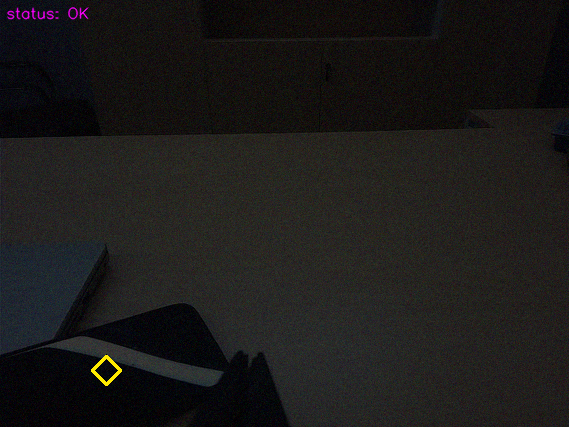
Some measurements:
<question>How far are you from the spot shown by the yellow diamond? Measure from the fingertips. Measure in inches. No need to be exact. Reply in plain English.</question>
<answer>Distance is 8 inches.</answer>
